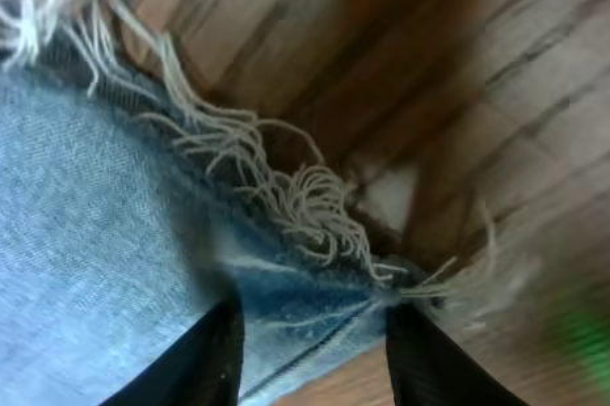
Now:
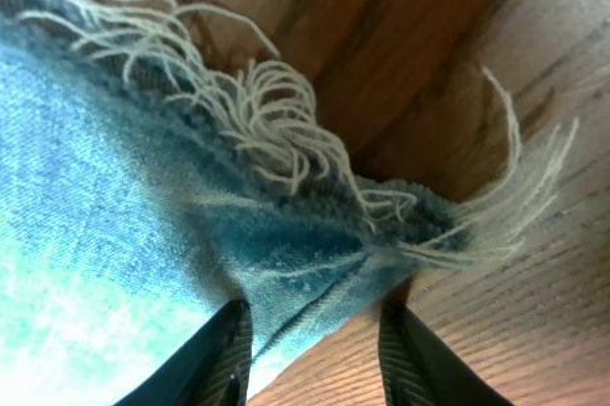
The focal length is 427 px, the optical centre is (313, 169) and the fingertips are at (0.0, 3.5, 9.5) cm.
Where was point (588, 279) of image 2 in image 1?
[530, 355]
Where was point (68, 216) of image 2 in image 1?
[106, 261]
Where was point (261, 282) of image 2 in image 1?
[264, 332]
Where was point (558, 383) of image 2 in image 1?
out of view
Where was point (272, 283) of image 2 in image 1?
[275, 333]
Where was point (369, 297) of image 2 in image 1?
[363, 343]
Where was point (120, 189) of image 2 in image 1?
[163, 244]
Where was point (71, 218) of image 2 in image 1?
[108, 262]
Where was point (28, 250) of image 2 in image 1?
[56, 285]
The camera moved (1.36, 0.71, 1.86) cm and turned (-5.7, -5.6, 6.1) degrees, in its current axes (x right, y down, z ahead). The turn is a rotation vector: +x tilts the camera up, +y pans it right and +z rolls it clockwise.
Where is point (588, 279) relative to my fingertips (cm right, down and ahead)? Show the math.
Same point in image 1: (530, 355)
Lens distortion: small
With the camera's turn undone = (530, 355) rotated by (5.7, 5.6, -6.1) degrees = (593, 289)
Shift in y = 289 − 279 = 10 px
Pixels from centre = 289 − 169 = 120 px
Depth = (focal length × move down − pixels from centre × move ahead) ÷ shift = (427 × 0.71 − 120 × 1.86) ÷ 10 = (303.17 − 223.2) ÷ 10 = 79.97 ÷ 10 = 8.0 cm
Right of the camera = (x − centre x) × depth ÷ focal length = (588 − 313) × 8.0 ÷ 427 = 5.2 cm
Down from the camera = (y − centre y) × depth ÷ focal length = (279 − 169) × 8.0 ÷ 427 = 2.1 cm
Offset = (right, down, depth) − fingertips = (5.2, 2.1, 8.0) − (0.0, 3.5, 9.5) = (5.2, -1.4, -1.5) cm
Would the fingertips close on that exact spot? no
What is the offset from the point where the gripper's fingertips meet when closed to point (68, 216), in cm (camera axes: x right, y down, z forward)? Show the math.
Same point in image 1: (106, 261)
Lens distortion: small
With the camera's turn undone = (106, 261) rotated by (5.7, 5.6, -6.1) degrees = (166, 233)
Shift in x = 166 − 68 = 98 px
Pixels from centre = 166 − 313 = -147 px
Depth = (focal length × move right − pixels from centre × move ahead) ÷ shift = (427 × 1.36 − (-147) × 1.86) ÷ 98 = (580.72 − (-273.42)) ÷ 98 = 854.14 ÷ 98 = 8.7 cm
Right of the camera = (x − centre x) × depth ÷ focal length = (68 − 313) × 8.7 ÷ 427 = -5.0 cm
Down from the camera = (y − centre y) × depth ÷ focal length = (216 − 169) × 8.7 ÷ 427 = 1.0 cm
Offset = (right, down, depth) − fingertips = (-5.0, 1.0, 8.7) − (0.0, 3.5, 9.5) = (-5.0, -2.5, -0.8) cm
Would the fingertips close on that exact spot? no
